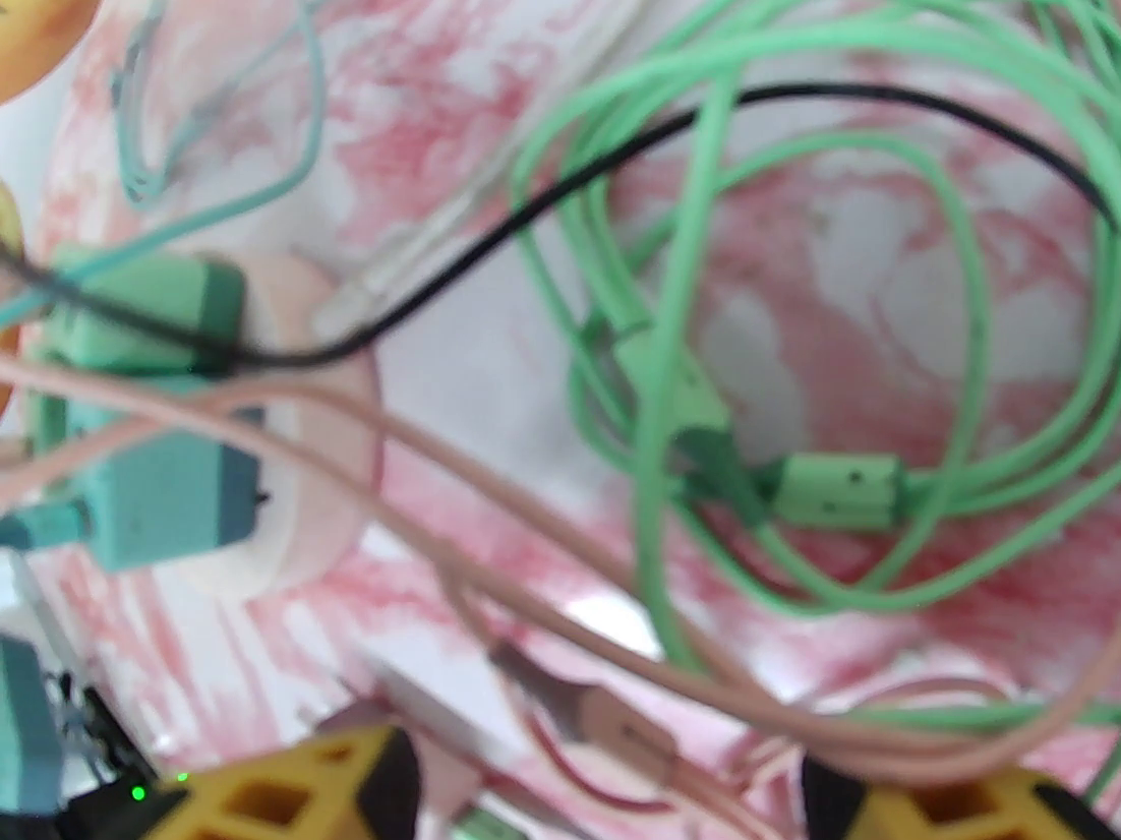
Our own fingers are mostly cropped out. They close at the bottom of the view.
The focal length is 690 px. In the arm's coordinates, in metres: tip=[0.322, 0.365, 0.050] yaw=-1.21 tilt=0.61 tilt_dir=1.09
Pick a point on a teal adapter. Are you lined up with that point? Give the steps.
Teal adapter: at (169, 497)
Spot straight below the gripper: (722, 664)
Error right in the picture ≈ -0.103 m
Error up in the picture ≈ 0.037 m
Picture right, in the arm's axes = (cos(yaw), sin(yaw)) = (cos(-1.21), sin(-1.21)) = (0.353, -0.936)
Picture up, in the arm's axes = (-sin(yaw), cos(yaw)) = (0.936, 0.353)
Move = error right · picture right + error up · picture up = -0.103 · (0.353, -0.936) + 0.037 · (0.936, 0.353) = (-0.002, 0.109) m
New position = tip + move = (0.322, 0.365) + (-0.002, 0.109) = (0.320, 0.474) m
Distance to move = √((-0.002)² + 0.109²) = 0.109 m
Lined up (within 0.02 m)? 0.109 ≥ 0.02, so no
